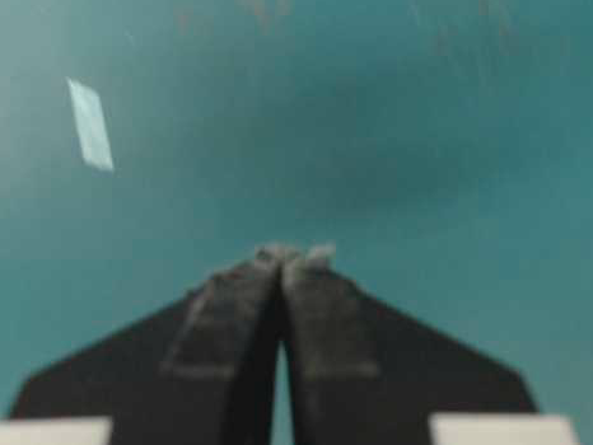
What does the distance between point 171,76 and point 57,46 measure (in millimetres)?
44

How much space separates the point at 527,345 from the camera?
0.278 meters

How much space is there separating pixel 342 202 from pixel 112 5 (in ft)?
0.366

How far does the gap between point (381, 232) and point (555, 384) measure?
7.7 cm

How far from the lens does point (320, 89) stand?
0.959 ft

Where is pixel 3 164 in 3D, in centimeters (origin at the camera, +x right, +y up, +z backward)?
(-10.7, 2.1, -30.0)

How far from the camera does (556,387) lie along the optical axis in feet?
0.906

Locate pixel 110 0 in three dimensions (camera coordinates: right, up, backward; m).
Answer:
(-0.068, 0.081, -0.303)

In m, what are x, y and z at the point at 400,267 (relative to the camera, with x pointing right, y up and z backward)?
(0.036, -0.016, -0.284)

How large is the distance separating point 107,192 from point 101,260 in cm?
2.4

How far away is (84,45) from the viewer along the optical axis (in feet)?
0.991

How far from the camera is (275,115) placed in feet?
0.961

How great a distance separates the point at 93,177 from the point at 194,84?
0.049 meters

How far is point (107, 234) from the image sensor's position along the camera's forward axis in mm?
294

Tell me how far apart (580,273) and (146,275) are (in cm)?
14.9

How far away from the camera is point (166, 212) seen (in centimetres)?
29.3

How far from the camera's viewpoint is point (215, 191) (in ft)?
0.957

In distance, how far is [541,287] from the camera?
0.919ft
